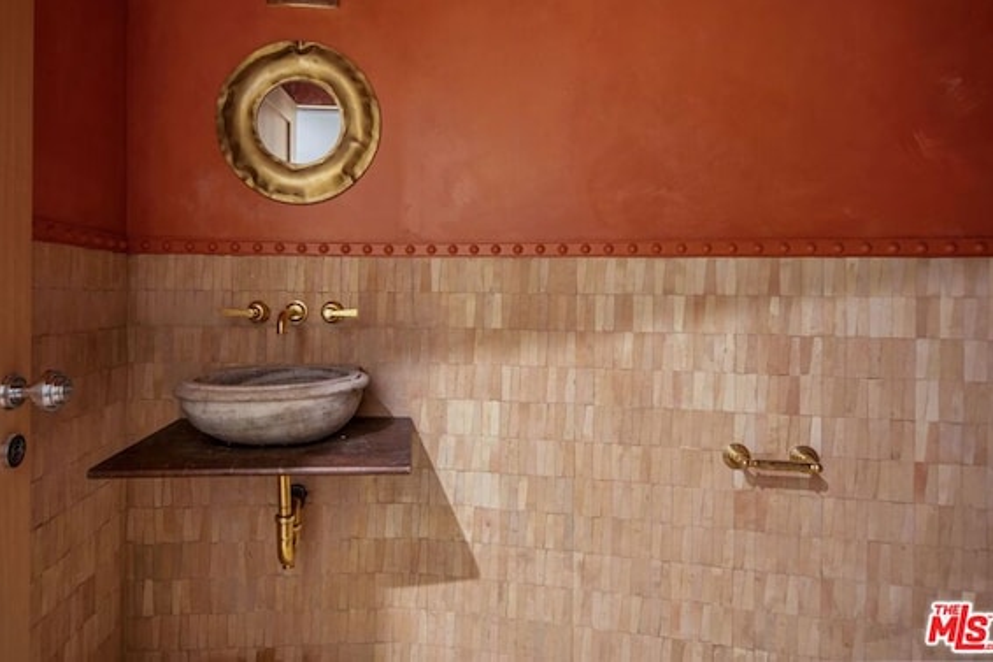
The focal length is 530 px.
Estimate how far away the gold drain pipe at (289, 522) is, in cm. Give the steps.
Edges: (289, 475), (285, 569)
True span ≈ 25.4 cm
Span in pixels = √((289 − 285)² + (569 − 475)²) = 94 px
Distance from the camera = focal length × true span / span in pixels = 530 × 25.4 / 94 = 143.2 cm
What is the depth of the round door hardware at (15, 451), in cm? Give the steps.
Edges: (14, 433), (14, 469)
True span ≈ 5.2 cm
Span in pixels = 469 − 433 = 36 px
Distance from the camera = focal length × true span / span in pixels = 530 × 5.2 / 36 = 76.6 cm
